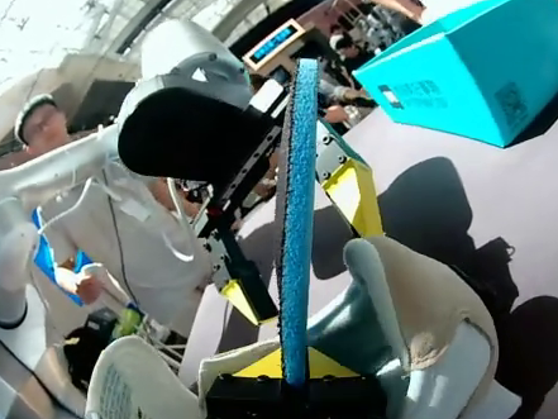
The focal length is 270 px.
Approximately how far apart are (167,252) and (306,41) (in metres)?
6.61

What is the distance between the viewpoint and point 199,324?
538mm

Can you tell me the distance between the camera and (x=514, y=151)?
0.20 meters

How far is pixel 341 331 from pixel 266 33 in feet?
24.57

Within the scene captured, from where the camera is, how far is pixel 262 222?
2.407 ft

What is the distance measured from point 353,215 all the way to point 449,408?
8.8 cm

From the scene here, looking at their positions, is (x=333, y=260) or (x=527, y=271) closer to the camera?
(x=527, y=271)

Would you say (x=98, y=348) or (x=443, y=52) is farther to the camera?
(x=98, y=348)

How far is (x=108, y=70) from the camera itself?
4172 mm

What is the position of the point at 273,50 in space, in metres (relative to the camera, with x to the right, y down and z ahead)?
(-0.199, -4.166, 6.032)

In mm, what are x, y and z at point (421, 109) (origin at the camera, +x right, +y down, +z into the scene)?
(217, -166, 355)

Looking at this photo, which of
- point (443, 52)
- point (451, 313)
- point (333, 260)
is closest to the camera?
point (451, 313)

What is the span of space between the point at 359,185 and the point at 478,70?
21.9 cm

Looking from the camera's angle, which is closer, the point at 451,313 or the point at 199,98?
the point at 451,313

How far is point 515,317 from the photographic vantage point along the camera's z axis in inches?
4.17

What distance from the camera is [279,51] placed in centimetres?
600.2

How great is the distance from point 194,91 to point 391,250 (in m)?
0.13

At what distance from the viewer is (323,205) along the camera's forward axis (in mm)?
488

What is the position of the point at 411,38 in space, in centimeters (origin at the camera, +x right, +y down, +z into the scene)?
(28.8, -41.1, 46.7)

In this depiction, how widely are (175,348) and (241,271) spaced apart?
6.807ft

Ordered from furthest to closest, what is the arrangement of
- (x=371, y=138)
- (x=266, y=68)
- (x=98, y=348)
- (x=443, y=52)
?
(x=266, y=68) → (x=98, y=348) → (x=371, y=138) → (x=443, y=52)

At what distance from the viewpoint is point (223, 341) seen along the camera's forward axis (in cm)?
39.3

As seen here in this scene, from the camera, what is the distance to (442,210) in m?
0.23
